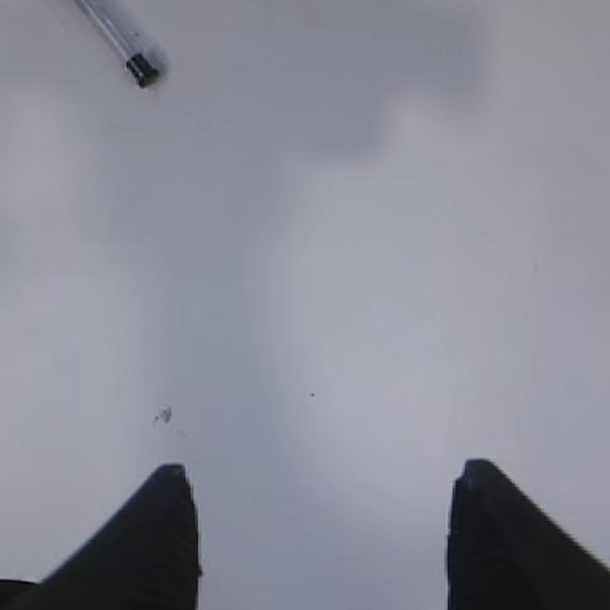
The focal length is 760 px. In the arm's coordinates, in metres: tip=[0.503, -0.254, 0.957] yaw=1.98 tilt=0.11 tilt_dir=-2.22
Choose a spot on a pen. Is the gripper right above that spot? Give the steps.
Pen: pixel (139, 58)
Going straight down, the gripper lands at: (332, 247)
Error right in the image ≈ -0.065 m
Error up in the image ≈ 0.063 m
Image right, in the arm's axes = (cos(yaw), sin(yaw)) = (cos(1.98), sin(1.98)) = (-0.398, 0.917)
Image up, in the arm's axes = (-sin(yaw), cos(yaw)) = (-0.917, -0.398)
Move = error right × image right + error up × image up = -0.065 × (-0.398, 0.917) + 0.063 × (-0.917, -0.398) = (-0.032, -0.085) m
Goal = tip + move = (0.503, -0.254) + (-0.032, -0.085) = (0.471, -0.339) m
Length of the move = √((-0.032)² + (-0.085)²) = 0.091 m
Lined up (within 0.02 m)? 0.091 ≥ 0.02, so no
